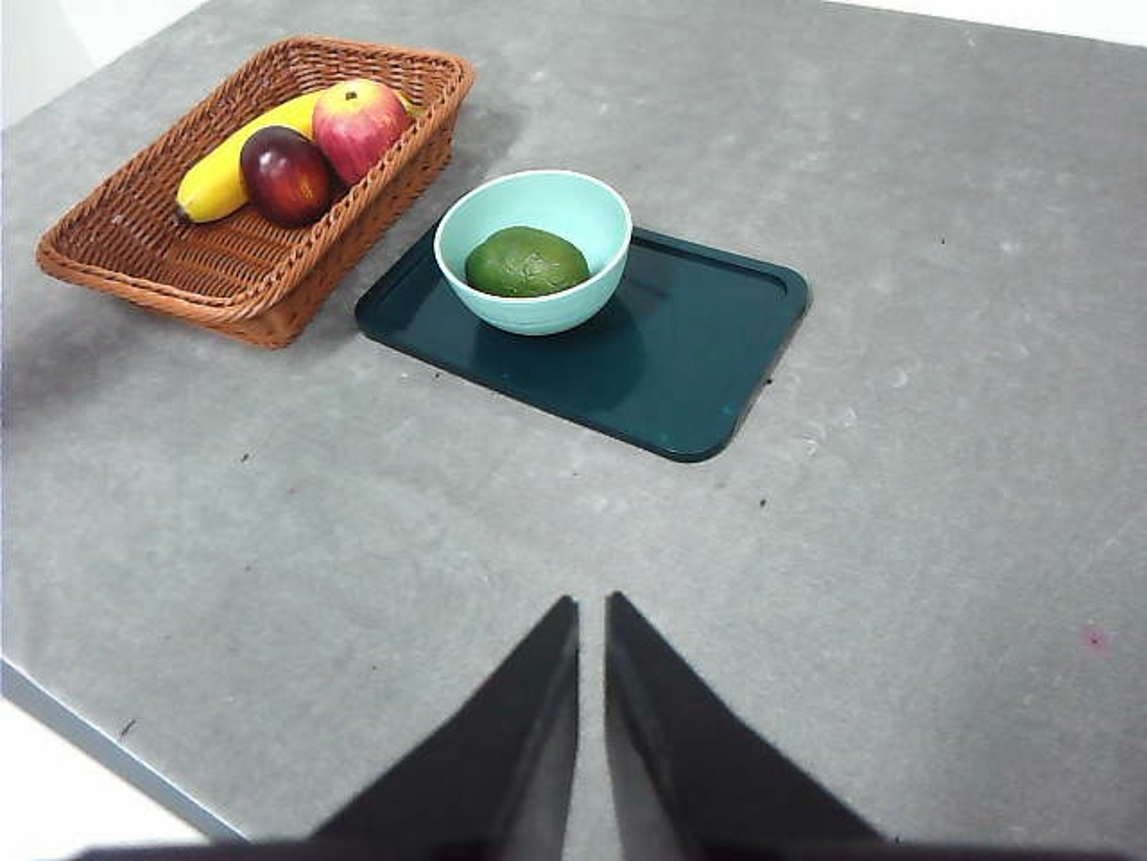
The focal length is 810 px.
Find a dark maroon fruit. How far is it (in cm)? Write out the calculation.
Pixel: (285, 171)
Edges: (250, 194), (322, 158)
Apparent span = √((322 - 250)² + (194 - 158)²) = 80 px
Real span ≈ 5.6 cm
Distance = focal length · real span / apparent span = 810 · 5.6 / 80 = 56.7 cm
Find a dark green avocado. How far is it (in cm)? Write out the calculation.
Pixel: (526, 264)
Edges: (465, 261), (586, 261)
Apparent span = 586 - 465 = 121 px
Real span ≈ 7.6 cm
Distance = focal length · real span / apparent span = 810 · 7.6 / 121 = 50.9 cm
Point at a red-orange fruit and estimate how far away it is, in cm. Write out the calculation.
Pixel: (359, 128)
Edges: (323, 154), (390, 87)
Apparent span = √((390 - 323)² + (154 - 87)²) = 95 px
Real span ≈ 6.8 cm
Distance = focal length · real span / apparent span = 810 · 6.8 / 95 = 58.0 cm
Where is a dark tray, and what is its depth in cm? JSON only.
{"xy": [690, 348], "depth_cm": 49.5}
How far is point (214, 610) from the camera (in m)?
0.420
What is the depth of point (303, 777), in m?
0.364
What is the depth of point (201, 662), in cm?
40.3
